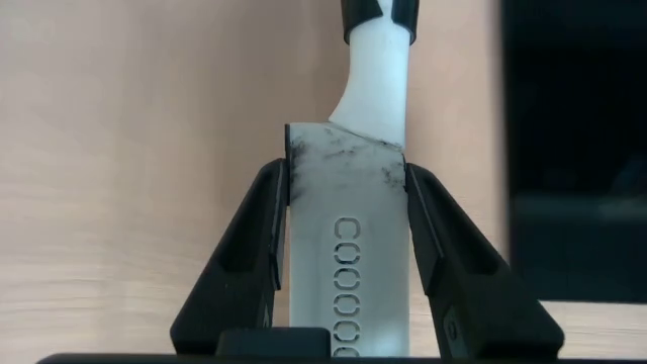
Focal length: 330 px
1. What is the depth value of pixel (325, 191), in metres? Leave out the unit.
0.13
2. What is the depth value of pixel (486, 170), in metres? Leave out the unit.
0.21
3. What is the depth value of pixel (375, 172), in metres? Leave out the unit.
0.13
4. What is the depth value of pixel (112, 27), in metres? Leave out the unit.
0.22
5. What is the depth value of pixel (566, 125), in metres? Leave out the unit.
0.22
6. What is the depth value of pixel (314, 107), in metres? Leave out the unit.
0.22
